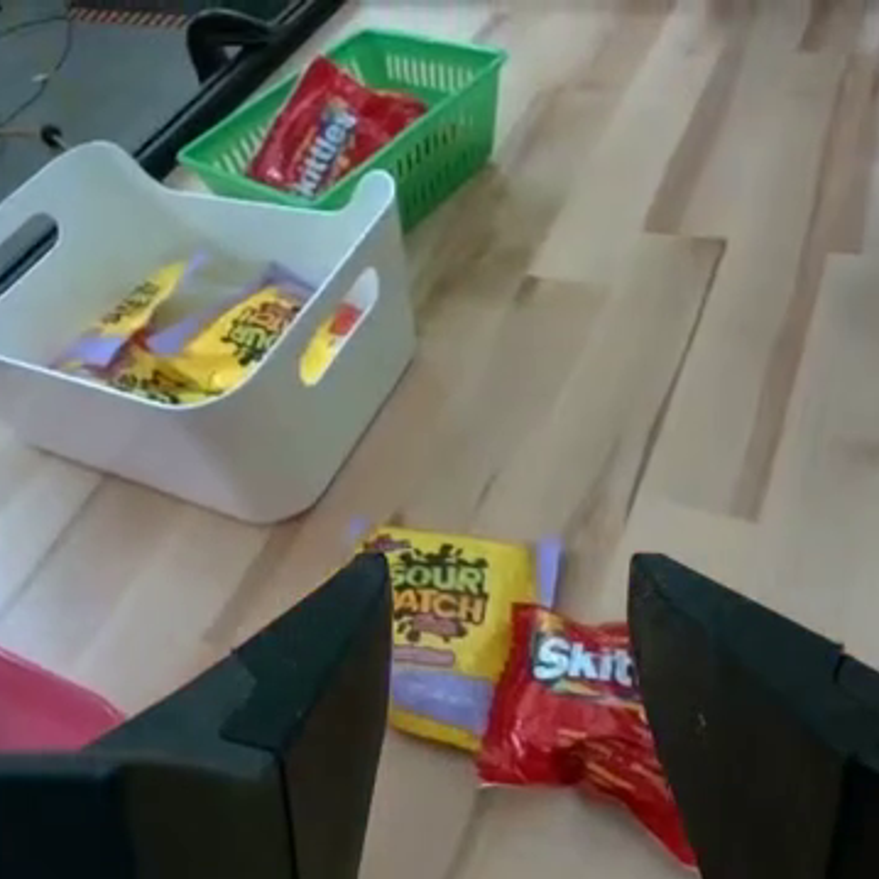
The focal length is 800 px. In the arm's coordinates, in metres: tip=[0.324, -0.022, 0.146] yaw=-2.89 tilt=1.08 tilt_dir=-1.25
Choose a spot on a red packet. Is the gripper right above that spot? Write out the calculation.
Red packet: pixel (569, 711)
Going straight down, the gripper lands at: (557, 872)
Gap right in the image ≈ 0.008 m
Gap up in the image ≈ 0.037 m
Image right, in the arm's axes = (cos(yaw), sin(yaw)) = (cos(-2.89), sin(-2.89)) = (-0.969, -0.249)
Image up, in the arm's axes = (-sin(yaw), cos(yaw)) = (0.249, -0.969)
Move = gap right × image right + gap up × image up = 0.008 × (-0.969, -0.249) + 0.037 × (0.249, -0.969) = (0.001, -0.038) m
Goal = tip + move = (0.324, -0.022) + (0.001, -0.038) = (0.325, -0.060) m
Length of the move = √(0.001² + (-0.038)²) = 0.038 m
Lined up (within 0.02 m)? 0.038 ≥ 0.02, so no
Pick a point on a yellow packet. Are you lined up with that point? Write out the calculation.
Yellow packet: pixel (459, 623)
Going straight down, the gripper lands at: (557, 872)
Gap right in the image ≈ -0.025 m
Gap up in the image ≈ 0.072 m
Image right, in the arm's axes = (cos(yaw), sin(yaw)) = (cos(-2.89), sin(-2.89)) = (-0.969, -0.249)
Image up, in the arm's axes = (-sin(yaw), cos(yaw)) = (0.249, -0.969)
Move = gap right × image right + gap up × image up = -0.025 × (-0.969, -0.249) + 0.072 × (0.249, -0.969) = (0.042, -0.064) m
Goal = tip + move = (0.324, -0.022) + (0.042, -0.064) = (0.366, -0.086) m
Length of the move = √(0.042² + (-0.064)²) = 0.077 m
Lined up (within 0.02 m)? 0.077 ≥ 0.02, so no
